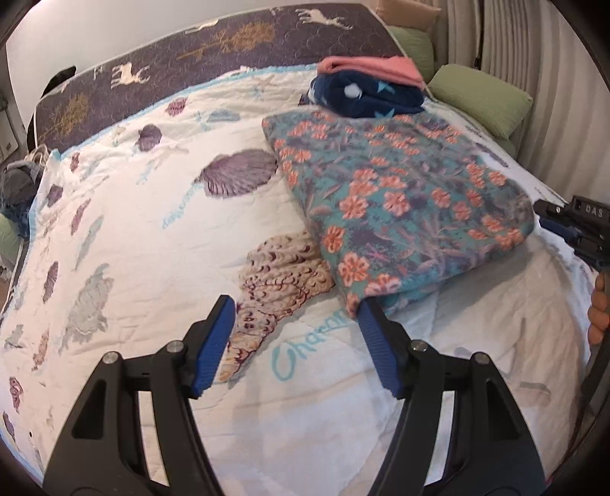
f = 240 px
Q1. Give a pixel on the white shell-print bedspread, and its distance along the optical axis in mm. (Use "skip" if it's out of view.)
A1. (153, 229), 232 millimeters

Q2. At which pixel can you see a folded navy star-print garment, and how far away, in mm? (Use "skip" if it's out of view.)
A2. (366, 95), 336 millimeters

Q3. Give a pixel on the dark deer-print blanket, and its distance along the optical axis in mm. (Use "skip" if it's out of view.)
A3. (191, 57), 703 millimeters

